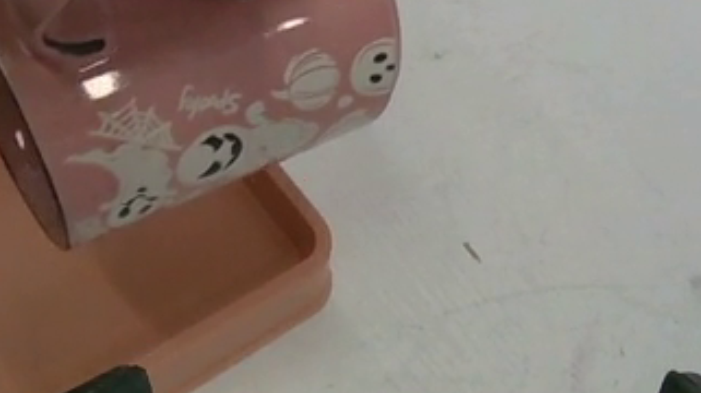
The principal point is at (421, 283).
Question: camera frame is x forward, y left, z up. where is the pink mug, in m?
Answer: 0.217, 0.072, 0.049

